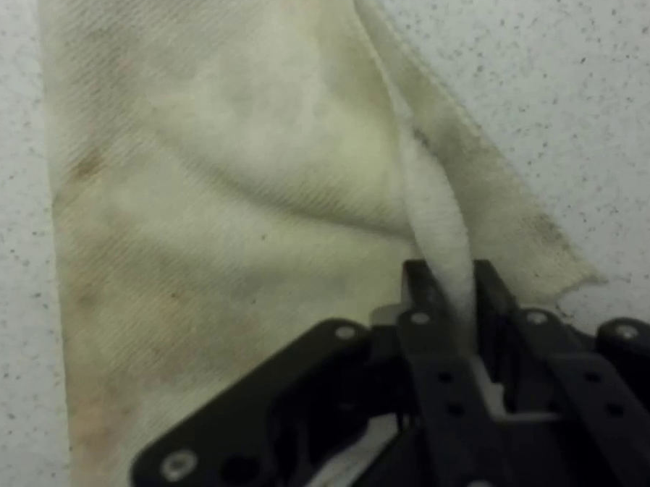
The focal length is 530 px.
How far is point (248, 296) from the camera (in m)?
0.20
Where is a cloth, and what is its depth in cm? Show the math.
Position in the image: (273, 160)
Edge pixels: (55, 227), (528, 193)
Apparent size = √((528 - 55)² + (227 - 193)²) = 474 px
Physical size ≈ 17.4 cm
Depth = focal length × physical size / apparent size = 530 × 17.4 / 474 = 19.5 cm
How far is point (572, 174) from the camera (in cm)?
20.1
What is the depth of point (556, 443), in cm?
9.0
